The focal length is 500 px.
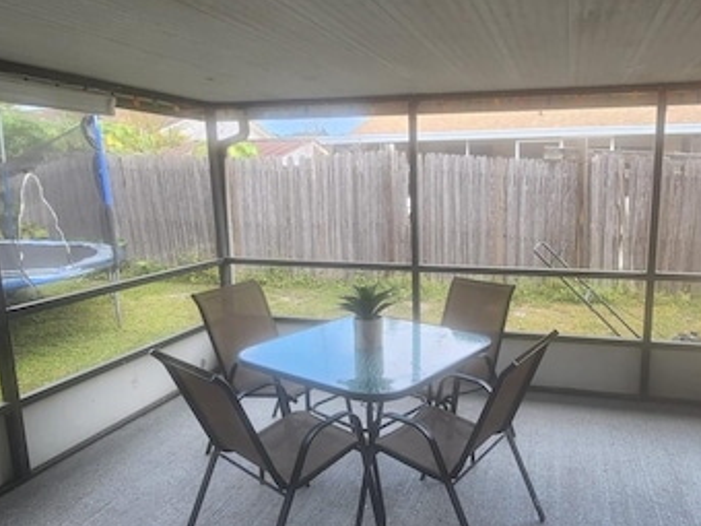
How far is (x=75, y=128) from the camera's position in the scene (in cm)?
401

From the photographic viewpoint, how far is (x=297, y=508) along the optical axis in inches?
102

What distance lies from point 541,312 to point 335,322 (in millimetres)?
1768

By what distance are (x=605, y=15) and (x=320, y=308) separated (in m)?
3.35

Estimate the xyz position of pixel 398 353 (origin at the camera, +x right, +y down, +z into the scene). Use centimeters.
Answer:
(28, 46, 256)

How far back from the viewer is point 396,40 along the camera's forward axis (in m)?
2.31

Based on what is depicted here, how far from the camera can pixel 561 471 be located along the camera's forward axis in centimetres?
262

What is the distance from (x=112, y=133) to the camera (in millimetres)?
4498

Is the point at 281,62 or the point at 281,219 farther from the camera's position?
the point at 281,219

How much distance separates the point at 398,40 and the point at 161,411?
9.91 ft

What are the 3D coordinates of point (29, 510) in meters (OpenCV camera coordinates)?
(-1.53, 1.23, 2.86)

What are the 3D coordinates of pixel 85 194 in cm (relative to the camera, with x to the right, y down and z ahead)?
(-188, -51, 413)

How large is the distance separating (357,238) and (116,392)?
2002 millimetres

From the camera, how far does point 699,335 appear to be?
319 centimetres

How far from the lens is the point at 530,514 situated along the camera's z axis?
2310mm

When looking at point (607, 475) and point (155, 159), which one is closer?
point (607, 475)

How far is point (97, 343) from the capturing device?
4235mm

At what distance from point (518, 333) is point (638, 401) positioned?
982 millimetres

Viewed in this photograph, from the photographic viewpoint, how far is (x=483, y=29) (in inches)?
82.2

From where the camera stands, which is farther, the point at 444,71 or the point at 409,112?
the point at 409,112

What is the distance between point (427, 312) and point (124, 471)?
227cm

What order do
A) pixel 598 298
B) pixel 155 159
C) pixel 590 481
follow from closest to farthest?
pixel 590 481 → pixel 598 298 → pixel 155 159

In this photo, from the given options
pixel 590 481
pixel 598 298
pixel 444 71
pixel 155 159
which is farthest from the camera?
pixel 155 159
